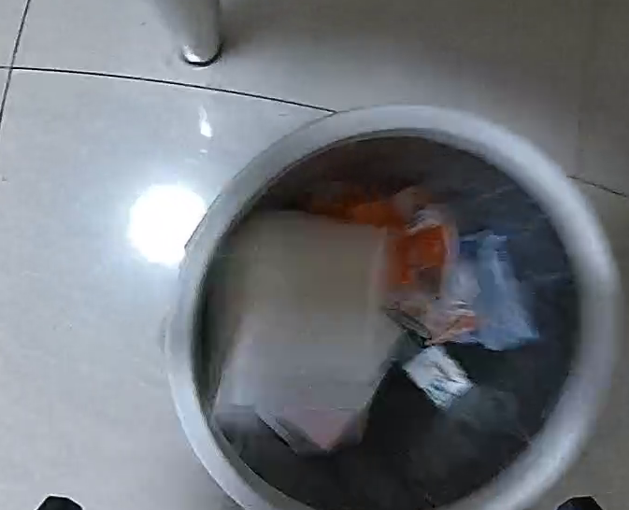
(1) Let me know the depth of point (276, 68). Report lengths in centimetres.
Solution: About 53 cm
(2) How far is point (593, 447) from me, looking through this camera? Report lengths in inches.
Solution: About 24 in
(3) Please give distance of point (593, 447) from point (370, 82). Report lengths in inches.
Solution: About 20 in
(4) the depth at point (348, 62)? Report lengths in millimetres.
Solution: About 538 mm
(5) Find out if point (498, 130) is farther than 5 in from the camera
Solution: Yes
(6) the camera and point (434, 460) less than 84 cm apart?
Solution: Yes
